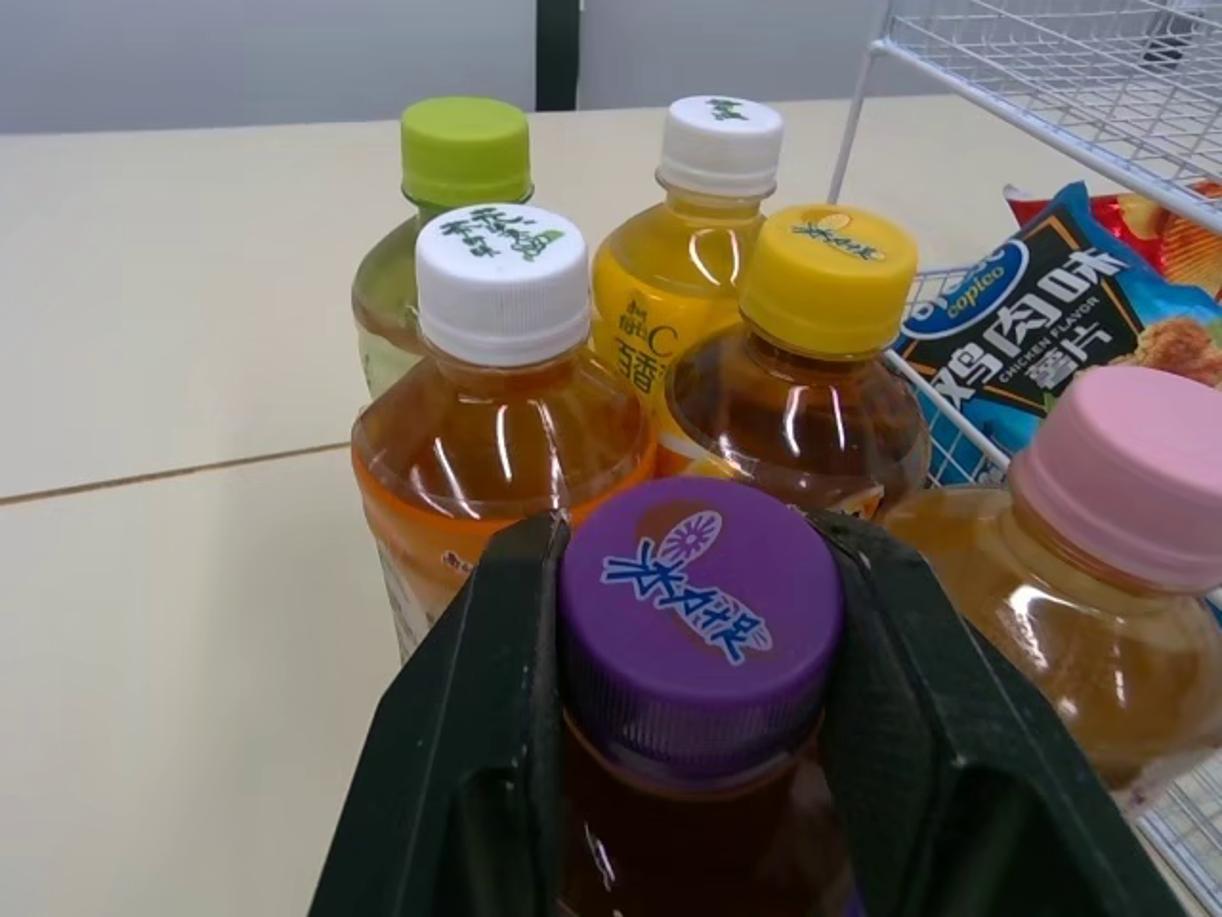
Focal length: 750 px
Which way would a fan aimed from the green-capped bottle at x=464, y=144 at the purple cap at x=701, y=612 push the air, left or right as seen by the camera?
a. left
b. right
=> b
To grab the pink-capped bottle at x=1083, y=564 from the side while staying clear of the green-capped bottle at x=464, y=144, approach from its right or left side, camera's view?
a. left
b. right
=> b
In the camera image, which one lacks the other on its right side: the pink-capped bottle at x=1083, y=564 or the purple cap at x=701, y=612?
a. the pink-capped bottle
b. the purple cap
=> a
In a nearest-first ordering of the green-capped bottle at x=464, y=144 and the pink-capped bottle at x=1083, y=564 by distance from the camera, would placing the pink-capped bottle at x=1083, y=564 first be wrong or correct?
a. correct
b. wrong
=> a
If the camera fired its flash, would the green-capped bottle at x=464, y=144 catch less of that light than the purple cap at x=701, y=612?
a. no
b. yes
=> b
